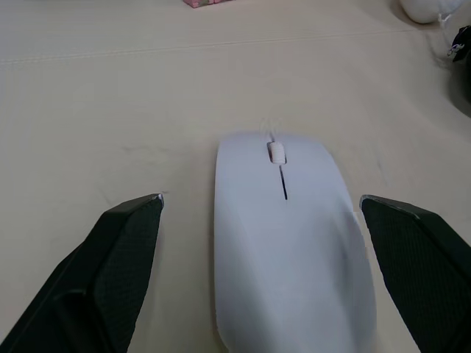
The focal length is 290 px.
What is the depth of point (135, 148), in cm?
16.1
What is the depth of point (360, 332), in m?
0.087
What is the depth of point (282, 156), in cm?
13.3
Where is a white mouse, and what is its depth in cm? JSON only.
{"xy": [295, 293], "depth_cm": 8.7}
